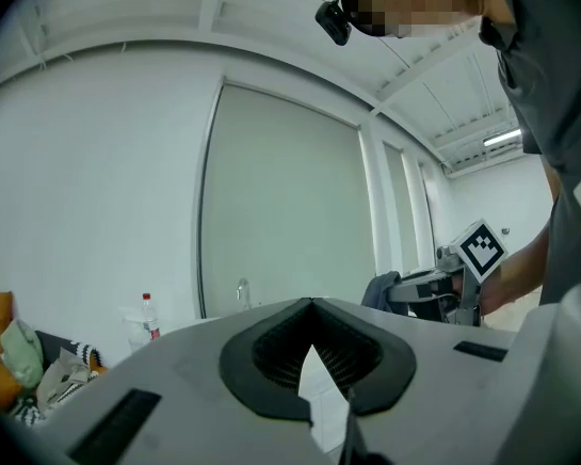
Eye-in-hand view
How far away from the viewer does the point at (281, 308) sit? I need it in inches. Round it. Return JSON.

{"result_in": 4}

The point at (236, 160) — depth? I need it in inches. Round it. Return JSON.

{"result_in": 43}

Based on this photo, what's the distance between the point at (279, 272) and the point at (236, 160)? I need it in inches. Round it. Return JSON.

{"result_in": 34}

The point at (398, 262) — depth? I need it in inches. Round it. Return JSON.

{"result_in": 60}

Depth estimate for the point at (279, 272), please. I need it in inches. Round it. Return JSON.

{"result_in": 45}

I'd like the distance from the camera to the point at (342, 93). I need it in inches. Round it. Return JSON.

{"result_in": 61}

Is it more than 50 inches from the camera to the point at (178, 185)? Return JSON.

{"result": false}

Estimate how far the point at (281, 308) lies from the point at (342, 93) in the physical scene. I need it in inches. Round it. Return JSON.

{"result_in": 94}

